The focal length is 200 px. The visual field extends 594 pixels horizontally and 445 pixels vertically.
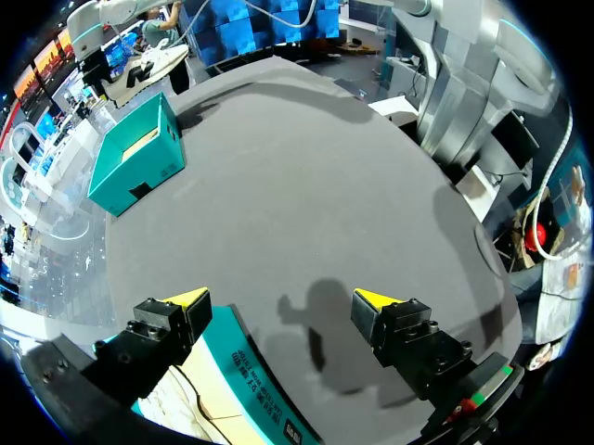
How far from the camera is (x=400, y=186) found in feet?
1.315

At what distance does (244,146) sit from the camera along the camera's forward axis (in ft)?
1.624

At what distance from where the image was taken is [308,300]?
32.7 centimetres

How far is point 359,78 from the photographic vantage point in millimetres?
2038

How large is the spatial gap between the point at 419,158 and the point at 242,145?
48.8 cm

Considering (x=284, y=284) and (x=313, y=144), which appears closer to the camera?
(x=284, y=284)

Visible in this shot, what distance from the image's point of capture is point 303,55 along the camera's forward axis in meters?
2.375

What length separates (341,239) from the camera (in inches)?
14.47

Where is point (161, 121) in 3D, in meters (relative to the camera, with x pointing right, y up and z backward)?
(-0.348, 0.269, -0.396)

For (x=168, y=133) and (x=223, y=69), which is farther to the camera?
(x=223, y=69)

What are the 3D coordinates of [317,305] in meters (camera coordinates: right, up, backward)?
(0.050, -0.149, -0.322)

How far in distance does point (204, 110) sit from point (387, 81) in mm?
2614

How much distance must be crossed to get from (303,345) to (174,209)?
42.6cm

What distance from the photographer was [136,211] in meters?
0.451

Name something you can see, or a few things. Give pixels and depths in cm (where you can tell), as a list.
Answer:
- box wall (255, 372): 24.1 cm
- cream shoe (175, 413)
- white shoe (148, 67)

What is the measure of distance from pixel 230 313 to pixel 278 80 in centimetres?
82.4

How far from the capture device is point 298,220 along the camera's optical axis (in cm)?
39.3

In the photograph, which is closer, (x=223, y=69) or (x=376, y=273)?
(x=376, y=273)
